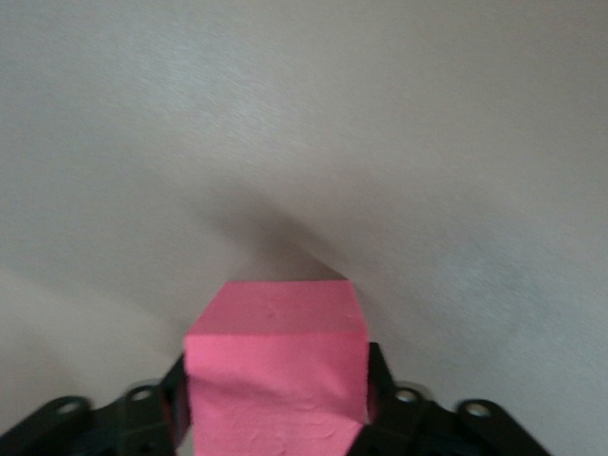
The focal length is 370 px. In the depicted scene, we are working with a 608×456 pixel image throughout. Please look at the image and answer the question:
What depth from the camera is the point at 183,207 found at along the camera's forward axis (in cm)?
17.4

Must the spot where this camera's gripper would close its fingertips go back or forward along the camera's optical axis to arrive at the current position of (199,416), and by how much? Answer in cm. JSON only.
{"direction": "back", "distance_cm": 3.8}

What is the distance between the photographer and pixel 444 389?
0.623 ft

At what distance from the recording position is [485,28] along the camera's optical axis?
159 mm

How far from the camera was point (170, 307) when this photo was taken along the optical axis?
0.183 meters

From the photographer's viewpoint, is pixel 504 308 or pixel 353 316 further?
pixel 504 308

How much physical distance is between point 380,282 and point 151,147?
0.126 m

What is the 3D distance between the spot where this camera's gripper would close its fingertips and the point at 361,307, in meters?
0.048

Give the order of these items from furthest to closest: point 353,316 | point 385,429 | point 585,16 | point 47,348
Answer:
point 47,348 > point 585,16 > point 353,316 > point 385,429

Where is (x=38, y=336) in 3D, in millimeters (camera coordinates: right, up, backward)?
(-138, -54, -187)

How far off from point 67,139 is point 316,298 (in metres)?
0.136

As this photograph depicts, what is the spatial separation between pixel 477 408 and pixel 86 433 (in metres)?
0.110

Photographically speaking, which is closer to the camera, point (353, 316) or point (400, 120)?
point (353, 316)

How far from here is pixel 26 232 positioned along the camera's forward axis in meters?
0.177

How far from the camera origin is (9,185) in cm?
17.3

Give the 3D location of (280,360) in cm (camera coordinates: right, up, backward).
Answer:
(-0.9, -4.3, -12.3)

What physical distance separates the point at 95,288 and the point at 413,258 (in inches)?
6.21

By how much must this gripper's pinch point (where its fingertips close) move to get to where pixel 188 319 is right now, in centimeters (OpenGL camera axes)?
(-4.9, 1.8, -2.0)

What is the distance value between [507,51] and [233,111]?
125mm

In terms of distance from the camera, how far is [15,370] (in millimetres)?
190

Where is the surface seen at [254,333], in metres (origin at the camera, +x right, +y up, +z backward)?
(-0.018, -0.034, -0.124)

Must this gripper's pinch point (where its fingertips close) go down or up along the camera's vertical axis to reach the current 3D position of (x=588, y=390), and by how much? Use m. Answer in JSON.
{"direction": "down", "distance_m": 0.020}

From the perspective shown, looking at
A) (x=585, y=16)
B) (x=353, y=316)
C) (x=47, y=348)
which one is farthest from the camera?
(x=47, y=348)

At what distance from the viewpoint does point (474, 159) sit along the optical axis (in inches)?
6.66

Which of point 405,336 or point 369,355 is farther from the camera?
point 405,336

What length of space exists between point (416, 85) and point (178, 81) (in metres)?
0.107

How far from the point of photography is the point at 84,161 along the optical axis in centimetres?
17.1
